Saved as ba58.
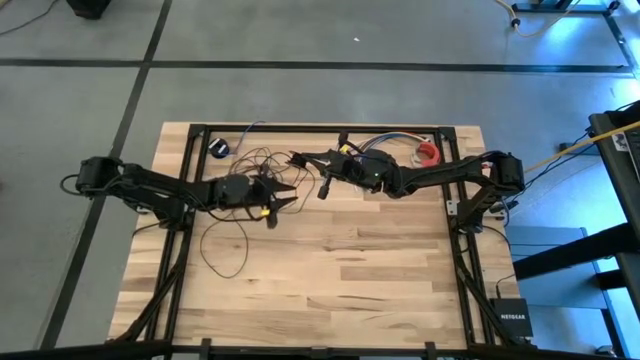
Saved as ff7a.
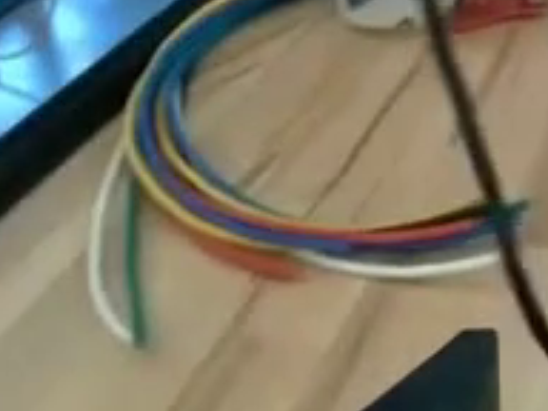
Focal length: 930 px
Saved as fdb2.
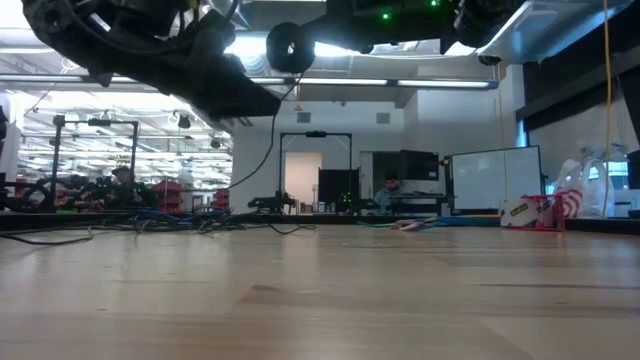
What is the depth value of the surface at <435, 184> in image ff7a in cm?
Depth: 42.2 cm.

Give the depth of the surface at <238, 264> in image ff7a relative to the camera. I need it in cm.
Depth: 40.2 cm.

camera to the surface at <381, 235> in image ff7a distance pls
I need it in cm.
37.9 cm from the camera.

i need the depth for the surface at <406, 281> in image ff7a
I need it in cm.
Looks like 37.0 cm.

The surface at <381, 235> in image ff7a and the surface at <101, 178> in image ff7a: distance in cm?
I'd say 16.1 cm.

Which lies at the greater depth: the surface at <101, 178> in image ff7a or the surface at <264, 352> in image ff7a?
I'd go with the surface at <101, 178> in image ff7a.

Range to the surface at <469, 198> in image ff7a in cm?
That's 40.8 cm.

